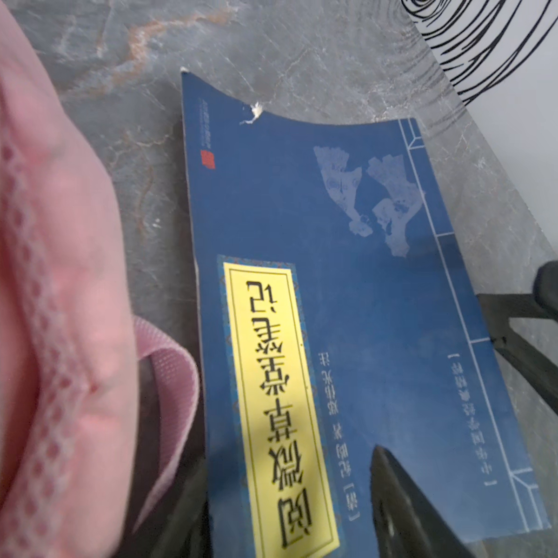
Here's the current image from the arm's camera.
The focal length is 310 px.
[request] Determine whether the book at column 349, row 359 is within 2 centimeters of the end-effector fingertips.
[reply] no
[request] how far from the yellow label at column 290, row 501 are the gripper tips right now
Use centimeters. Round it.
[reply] Close to 1 centimeter.
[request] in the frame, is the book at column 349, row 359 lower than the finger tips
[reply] No.
